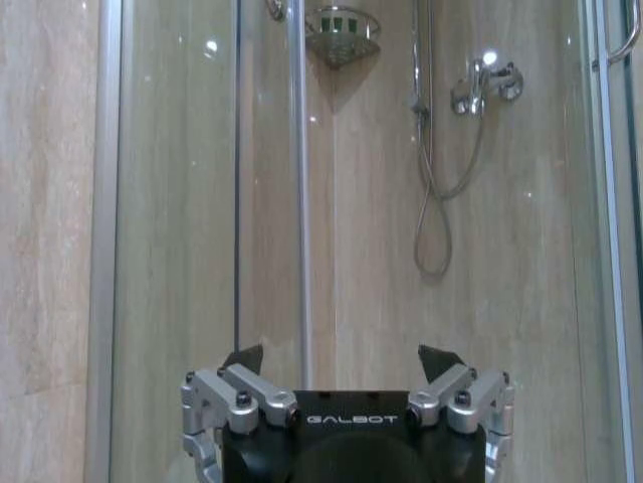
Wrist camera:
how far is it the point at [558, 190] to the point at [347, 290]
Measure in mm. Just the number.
731
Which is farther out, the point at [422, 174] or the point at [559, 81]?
point at [422, 174]
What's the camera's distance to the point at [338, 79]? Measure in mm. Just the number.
1380
